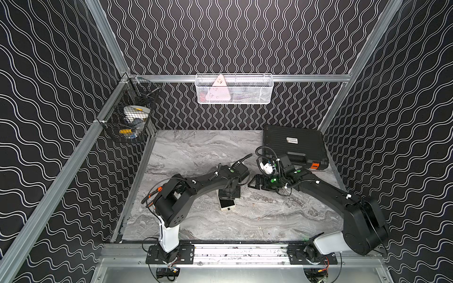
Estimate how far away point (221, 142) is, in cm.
117.0
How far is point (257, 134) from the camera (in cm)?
121.9
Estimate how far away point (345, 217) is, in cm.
45.1
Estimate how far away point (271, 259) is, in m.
0.752
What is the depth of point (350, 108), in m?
0.975
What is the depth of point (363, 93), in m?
0.879
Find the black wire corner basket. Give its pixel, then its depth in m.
(136, 124), 0.863 m
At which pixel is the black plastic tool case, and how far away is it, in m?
(308, 147), 1.051 m
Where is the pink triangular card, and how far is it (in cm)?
(219, 91), 87.9 cm
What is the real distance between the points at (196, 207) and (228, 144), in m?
0.454
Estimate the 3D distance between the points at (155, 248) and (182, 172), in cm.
39.2
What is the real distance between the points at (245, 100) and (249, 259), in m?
0.747
